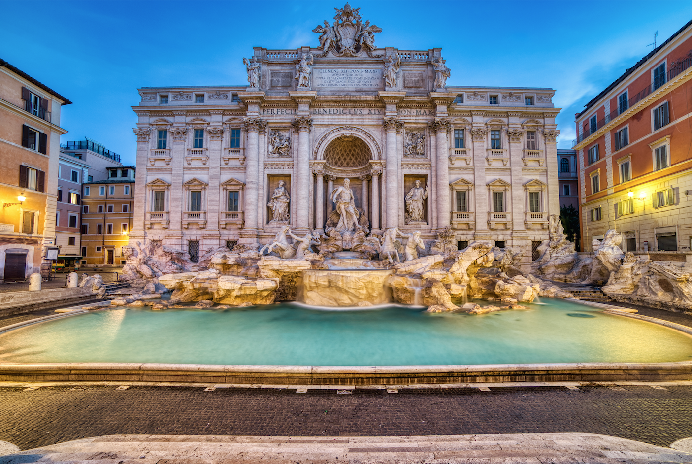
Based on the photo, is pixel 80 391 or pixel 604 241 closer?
pixel 80 391

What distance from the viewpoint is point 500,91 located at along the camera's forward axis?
21969 millimetres

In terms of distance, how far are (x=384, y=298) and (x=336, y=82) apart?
1589cm

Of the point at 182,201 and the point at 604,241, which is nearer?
the point at 604,241

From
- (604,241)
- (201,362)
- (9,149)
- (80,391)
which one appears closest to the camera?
(80,391)

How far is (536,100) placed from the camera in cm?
2197

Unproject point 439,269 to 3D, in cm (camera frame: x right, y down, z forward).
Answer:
(429, 170, 1336)

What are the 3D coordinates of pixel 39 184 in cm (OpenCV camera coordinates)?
(-2039, -312, 1938)

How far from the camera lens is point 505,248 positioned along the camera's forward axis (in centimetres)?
1698

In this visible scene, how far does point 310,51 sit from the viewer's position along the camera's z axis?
20641mm

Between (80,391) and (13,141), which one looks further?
(13,141)

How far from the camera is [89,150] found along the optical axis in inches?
1465

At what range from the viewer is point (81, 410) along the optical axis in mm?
4379

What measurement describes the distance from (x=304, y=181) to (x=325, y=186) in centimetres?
216

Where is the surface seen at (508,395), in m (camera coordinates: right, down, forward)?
(2.67, 2.69, 4.79)

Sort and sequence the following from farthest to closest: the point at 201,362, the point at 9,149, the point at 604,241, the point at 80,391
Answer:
1. the point at 9,149
2. the point at 604,241
3. the point at 201,362
4. the point at 80,391

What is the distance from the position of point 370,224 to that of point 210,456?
18042mm

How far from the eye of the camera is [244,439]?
11.8 ft

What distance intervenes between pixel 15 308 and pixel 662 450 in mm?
17556

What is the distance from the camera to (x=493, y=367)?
525 cm

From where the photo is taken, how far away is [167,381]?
5.25m

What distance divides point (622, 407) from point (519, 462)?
279 centimetres

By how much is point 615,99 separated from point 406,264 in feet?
77.3
